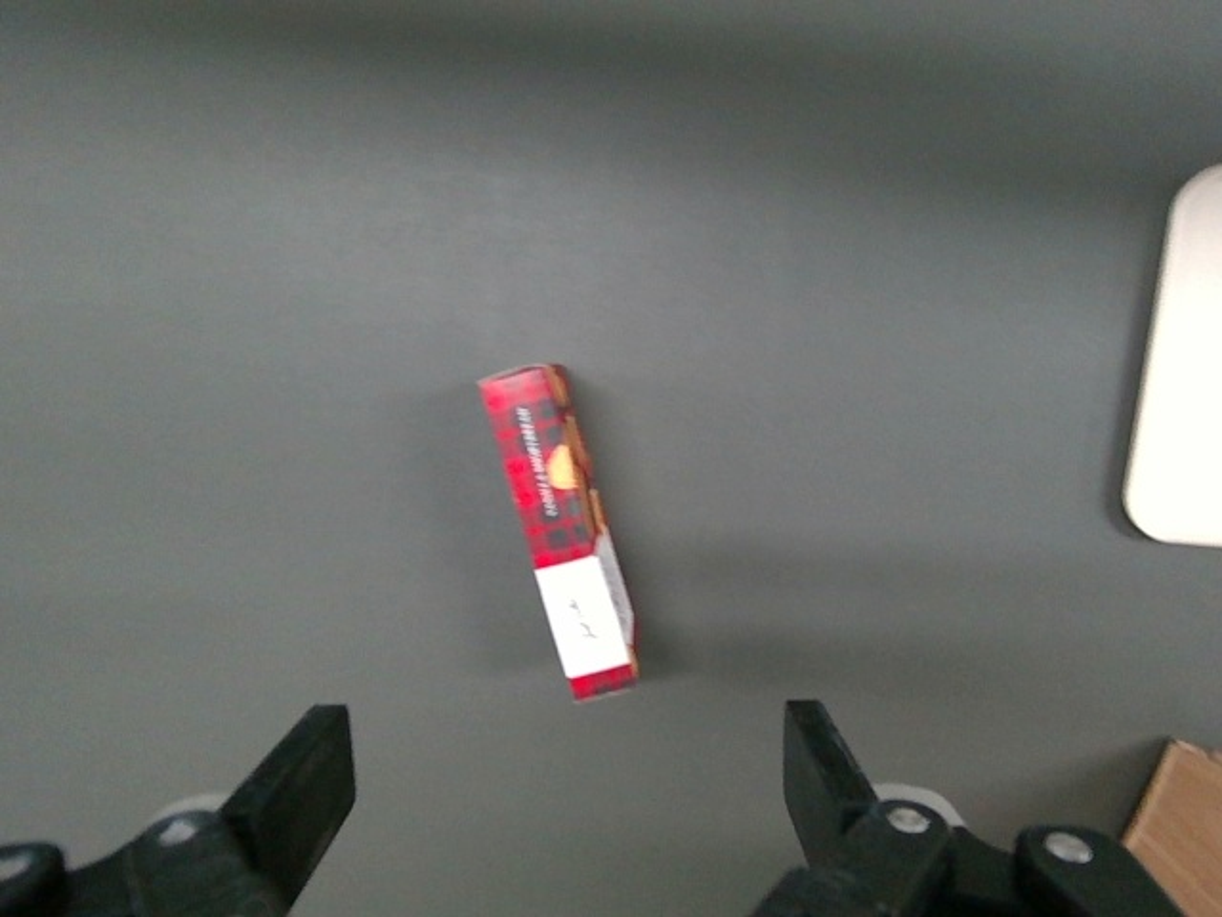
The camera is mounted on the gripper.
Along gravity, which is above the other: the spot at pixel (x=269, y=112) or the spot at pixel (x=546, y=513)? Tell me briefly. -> It's the spot at pixel (x=546, y=513).
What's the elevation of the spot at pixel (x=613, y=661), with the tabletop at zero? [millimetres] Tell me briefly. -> It's 102 mm up.
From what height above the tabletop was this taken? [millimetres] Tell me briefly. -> The camera is at 549 mm.
